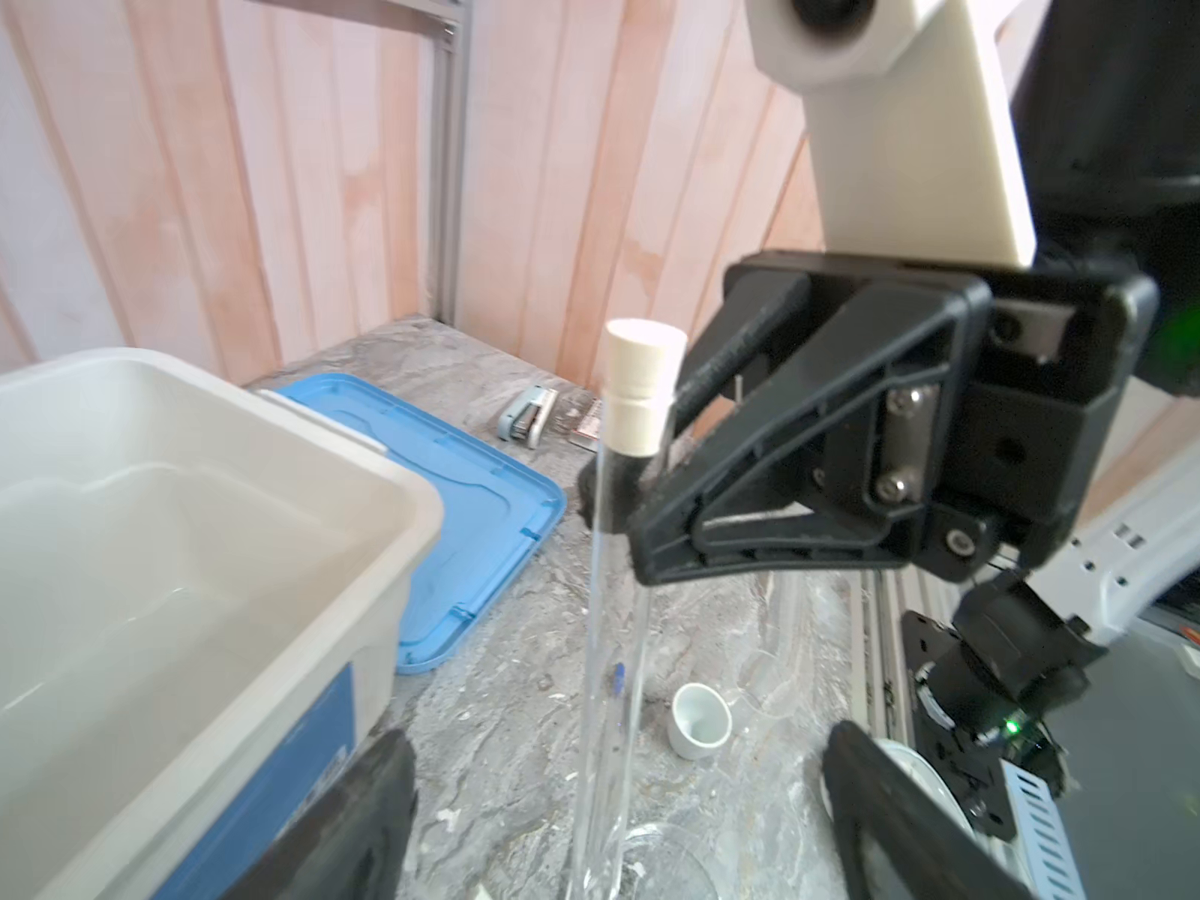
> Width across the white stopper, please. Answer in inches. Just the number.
0.5
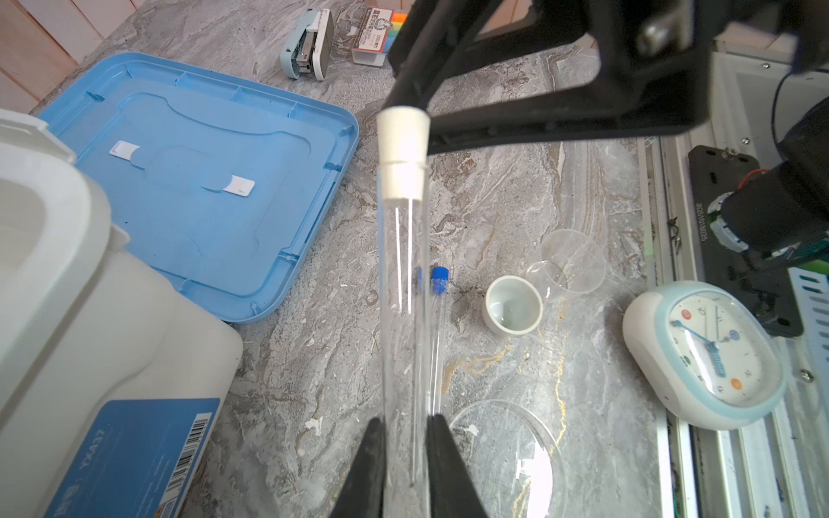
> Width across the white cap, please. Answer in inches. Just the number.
0.5
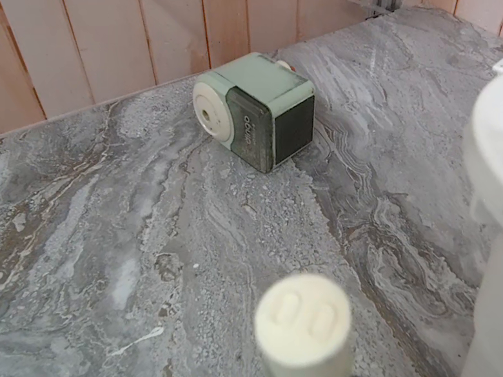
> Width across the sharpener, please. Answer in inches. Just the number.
3.6
